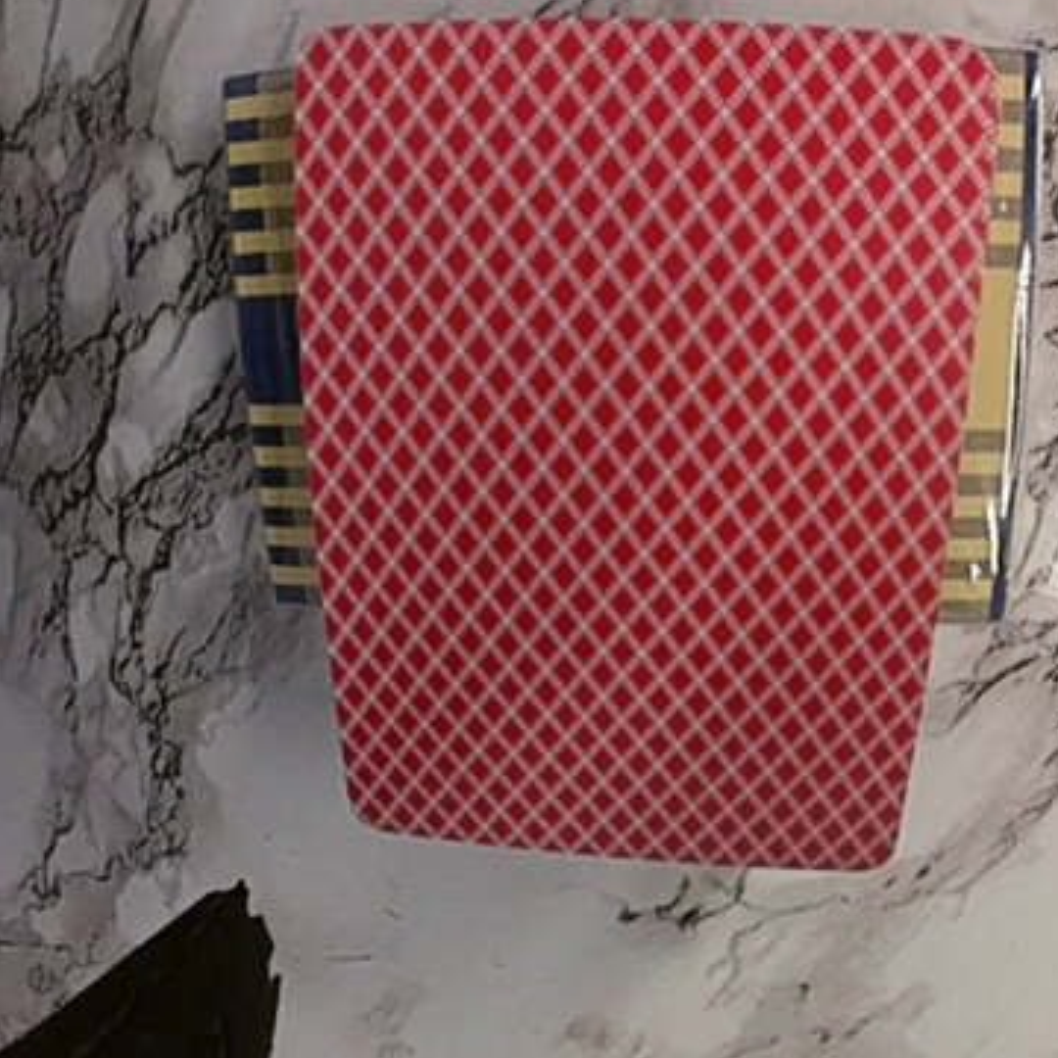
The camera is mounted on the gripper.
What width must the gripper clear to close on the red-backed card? Best guess: 62 mm.
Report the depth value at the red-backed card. 87 mm.
